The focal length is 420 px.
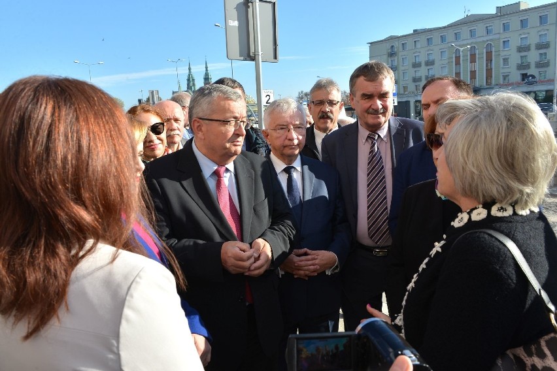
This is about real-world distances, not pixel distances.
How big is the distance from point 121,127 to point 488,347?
1.31 metres

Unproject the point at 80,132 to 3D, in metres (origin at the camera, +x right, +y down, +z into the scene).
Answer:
(-0.51, -0.14, 1.09)

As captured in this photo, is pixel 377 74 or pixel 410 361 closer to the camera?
pixel 410 361

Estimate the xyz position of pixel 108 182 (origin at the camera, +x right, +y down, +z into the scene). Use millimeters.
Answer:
(-454, -8, 1126)

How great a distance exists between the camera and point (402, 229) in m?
2.31

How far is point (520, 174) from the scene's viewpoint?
1508 mm

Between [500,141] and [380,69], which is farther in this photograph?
[380,69]

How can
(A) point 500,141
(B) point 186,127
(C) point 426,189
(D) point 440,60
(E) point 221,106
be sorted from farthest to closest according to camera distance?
(D) point 440,60 > (B) point 186,127 > (E) point 221,106 > (C) point 426,189 > (A) point 500,141

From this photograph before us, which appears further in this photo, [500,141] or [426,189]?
[426,189]

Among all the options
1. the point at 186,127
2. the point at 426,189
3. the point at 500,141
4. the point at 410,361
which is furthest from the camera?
the point at 186,127

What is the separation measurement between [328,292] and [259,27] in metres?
3.58

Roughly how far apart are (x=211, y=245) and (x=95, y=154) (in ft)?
4.19

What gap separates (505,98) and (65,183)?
1569 millimetres

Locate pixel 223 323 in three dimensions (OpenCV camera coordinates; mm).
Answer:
(-313, 783, 2383)

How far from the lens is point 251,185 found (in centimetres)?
269

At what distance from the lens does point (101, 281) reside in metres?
1.02

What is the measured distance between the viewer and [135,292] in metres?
1.01

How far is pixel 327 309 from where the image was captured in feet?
9.82

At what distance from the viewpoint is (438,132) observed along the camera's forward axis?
2184 millimetres

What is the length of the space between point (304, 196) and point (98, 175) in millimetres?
2076

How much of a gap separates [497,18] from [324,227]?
240 ft

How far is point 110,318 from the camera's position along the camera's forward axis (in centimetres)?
100

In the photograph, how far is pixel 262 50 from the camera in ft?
17.6
